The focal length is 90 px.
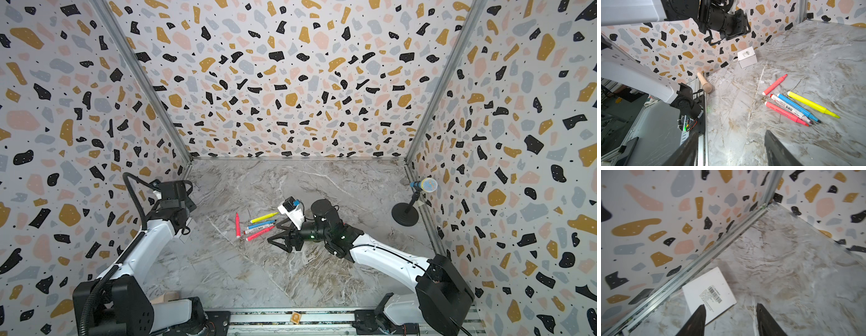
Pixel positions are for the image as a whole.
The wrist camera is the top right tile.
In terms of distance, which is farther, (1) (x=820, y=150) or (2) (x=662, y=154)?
(2) (x=662, y=154)

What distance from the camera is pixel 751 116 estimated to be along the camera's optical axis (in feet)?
1.069

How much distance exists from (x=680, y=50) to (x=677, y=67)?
111 millimetres

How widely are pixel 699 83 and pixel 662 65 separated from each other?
0.813ft

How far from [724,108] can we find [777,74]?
10.33 inches

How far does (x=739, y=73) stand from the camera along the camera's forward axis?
0.498 meters

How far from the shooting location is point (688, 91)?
1.224 feet

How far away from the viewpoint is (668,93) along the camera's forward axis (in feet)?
1.022

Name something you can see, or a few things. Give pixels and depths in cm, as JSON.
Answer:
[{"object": "yellow pen", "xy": [813, 105], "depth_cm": 25.9}, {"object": "white barcoded box", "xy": [747, 58], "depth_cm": 47.8}, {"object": "beige microphone", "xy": [704, 85], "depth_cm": 48.4}, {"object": "pink pen", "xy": [774, 85], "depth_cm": 35.3}, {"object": "white pen", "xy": [790, 109], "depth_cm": 27.4}, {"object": "blue pen", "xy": [799, 107], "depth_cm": 26.8}]

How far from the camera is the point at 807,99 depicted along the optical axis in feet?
0.936

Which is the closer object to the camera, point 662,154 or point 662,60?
point 662,154

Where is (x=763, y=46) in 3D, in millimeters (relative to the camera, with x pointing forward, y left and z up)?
(571, -194, 208)

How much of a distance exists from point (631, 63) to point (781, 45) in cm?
61.2

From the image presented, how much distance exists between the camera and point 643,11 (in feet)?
0.619

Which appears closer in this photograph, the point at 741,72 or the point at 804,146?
the point at 804,146

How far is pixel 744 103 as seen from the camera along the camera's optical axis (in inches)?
14.47

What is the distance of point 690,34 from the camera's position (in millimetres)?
528

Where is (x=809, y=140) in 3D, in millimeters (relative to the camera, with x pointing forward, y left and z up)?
(227, -191, -132)
